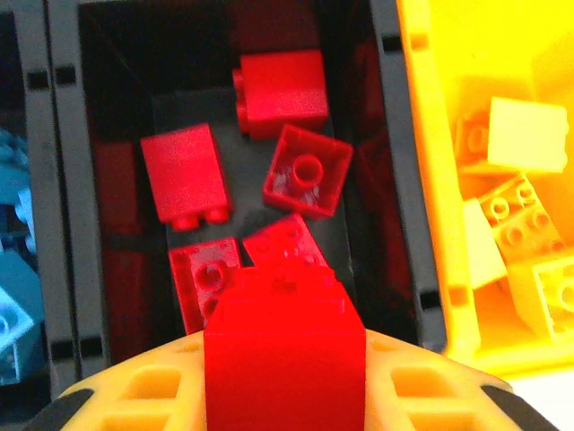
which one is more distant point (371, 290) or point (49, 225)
I think point (371, 290).
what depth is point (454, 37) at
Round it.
Close to 0.18 metres.
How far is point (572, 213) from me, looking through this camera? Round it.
Around 0.18 metres.
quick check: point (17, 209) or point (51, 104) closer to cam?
Point (51, 104) is nearer.
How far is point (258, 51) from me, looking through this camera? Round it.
0.17 metres from the camera.
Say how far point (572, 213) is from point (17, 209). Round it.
My estimate is 0.27 metres.
